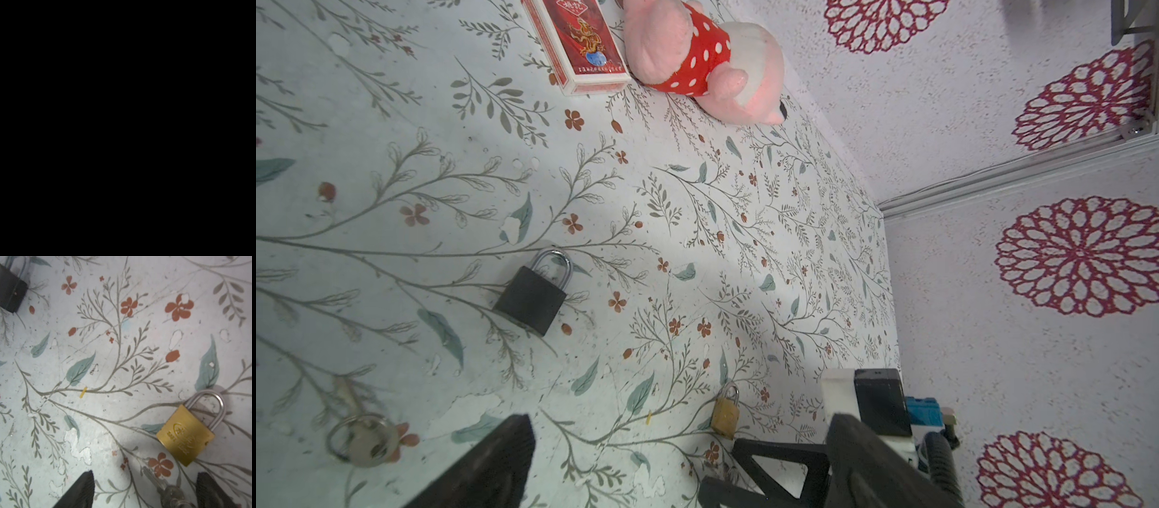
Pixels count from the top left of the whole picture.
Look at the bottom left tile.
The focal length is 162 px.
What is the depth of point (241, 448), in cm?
9.2
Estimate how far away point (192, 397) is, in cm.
9.4
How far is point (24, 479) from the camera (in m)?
0.140
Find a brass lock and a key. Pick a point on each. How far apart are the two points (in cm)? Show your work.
Brass lock: pixel (187, 434), depth: about 9.1 cm
Key: pixel (171, 495), depth: about 10.3 cm
Difference across the image: about 4.0 cm
Depth difference = 10.3 - 9.1 = 1.2 cm
Distance = sqrt(difference across the image^2 + depth difference^2) = sqrt(4.0^2 + 1.2^2) = 4.2 cm
